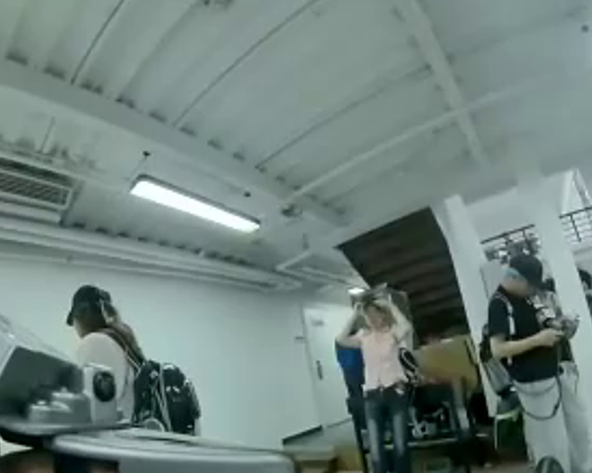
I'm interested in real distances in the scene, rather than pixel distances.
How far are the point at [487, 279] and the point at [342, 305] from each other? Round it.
2.72m
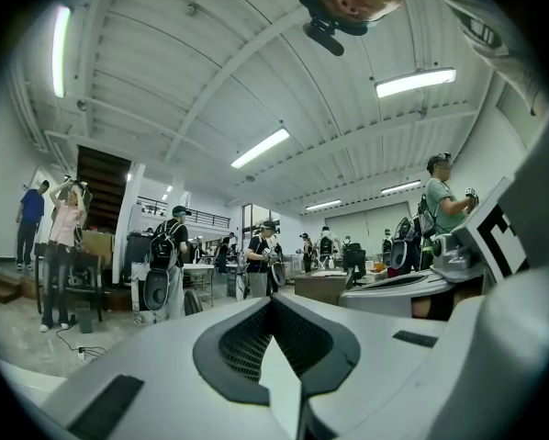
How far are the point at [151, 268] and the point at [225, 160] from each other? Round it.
2.25m
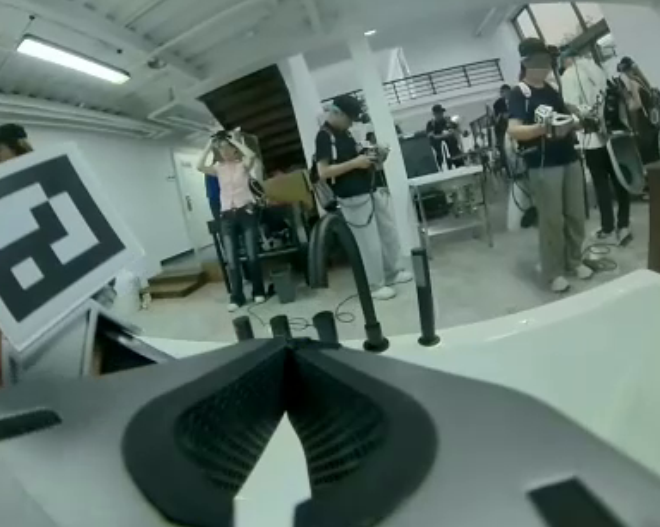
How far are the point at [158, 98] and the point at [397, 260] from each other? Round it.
3.84m
